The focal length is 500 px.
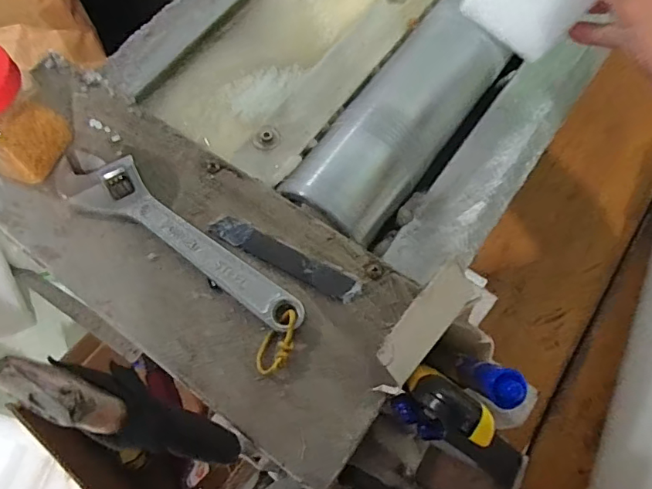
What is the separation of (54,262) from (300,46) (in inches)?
11.22

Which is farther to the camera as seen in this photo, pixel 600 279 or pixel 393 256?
pixel 600 279

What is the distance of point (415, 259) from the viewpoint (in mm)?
362

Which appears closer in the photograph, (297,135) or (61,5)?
(297,135)

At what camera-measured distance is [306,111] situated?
0.38m

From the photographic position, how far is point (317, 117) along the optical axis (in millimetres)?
376

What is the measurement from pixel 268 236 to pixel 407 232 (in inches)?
4.48

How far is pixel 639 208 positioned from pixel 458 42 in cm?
42.2

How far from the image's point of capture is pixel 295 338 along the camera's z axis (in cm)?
28.8

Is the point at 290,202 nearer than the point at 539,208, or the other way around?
the point at 290,202

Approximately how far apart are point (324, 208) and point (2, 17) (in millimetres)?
635

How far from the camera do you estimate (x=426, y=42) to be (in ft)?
1.31

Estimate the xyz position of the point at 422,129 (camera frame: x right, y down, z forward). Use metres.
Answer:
(0.071, -0.085, 0.372)

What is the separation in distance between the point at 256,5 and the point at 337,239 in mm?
287

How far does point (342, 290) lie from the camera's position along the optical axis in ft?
0.98

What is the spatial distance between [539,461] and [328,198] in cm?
40.4

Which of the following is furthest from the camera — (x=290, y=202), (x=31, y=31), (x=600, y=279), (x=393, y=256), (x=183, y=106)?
(x=31, y=31)

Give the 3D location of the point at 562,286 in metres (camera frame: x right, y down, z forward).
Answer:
(0.286, 0.052, 0.627)

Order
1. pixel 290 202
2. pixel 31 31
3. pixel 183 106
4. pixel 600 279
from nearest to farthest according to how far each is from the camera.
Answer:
1. pixel 290 202
2. pixel 183 106
3. pixel 600 279
4. pixel 31 31

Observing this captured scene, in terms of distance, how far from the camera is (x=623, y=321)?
1.970 feet

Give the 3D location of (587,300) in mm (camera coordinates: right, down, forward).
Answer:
(309, 66, 615)

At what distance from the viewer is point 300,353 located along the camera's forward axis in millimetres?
284

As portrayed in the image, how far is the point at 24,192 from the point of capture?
325 mm
